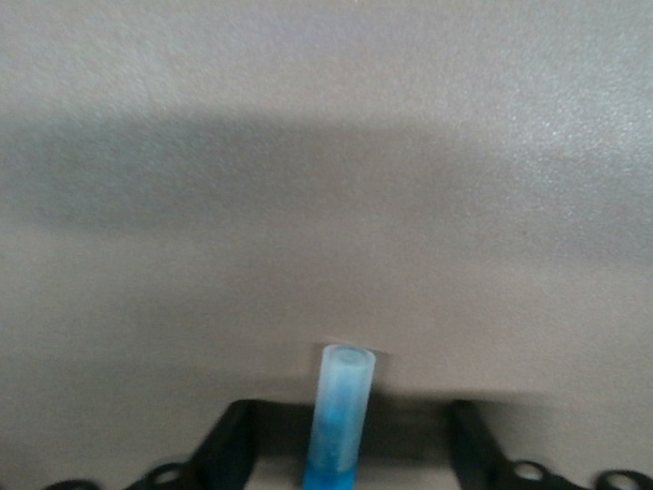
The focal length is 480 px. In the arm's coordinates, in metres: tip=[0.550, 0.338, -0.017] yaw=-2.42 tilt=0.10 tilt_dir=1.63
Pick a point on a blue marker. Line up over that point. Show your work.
Blue marker: at (339, 427)
Where the gripper would land: (353, 417)
Gap right in the picture ~ -0.002 m
Gap up in the picture ~ 0.010 m (measured in the arm's xy plane; from this camera angle, the point appears below the landing spot)
Picture right, in the arm's axes = (cos(yaw), sin(yaw)) = (cos(-2.42), sin(-2.42)) = (-0.751, -0.661)
Picture up, in the arm's axes = (-sin(yaw), cos(yaw)) = (0.661, -0.751)
Move = gap right * picture right + gap up * picture up = -0.002 * (-0.751, -0.661) + 0.010 * (0.661, -0.751) = (0.008, -0.006) m
New position = tip + move = (0.550, 0.338) + (0.008, -0.006) = (0.558, 0.332) m
Distance to move = sqrt(0.008**2 + (-0.006)**2) = 0.010 m
Already lined up (within 0.02 m)? 0.010 < 0.02, so yes
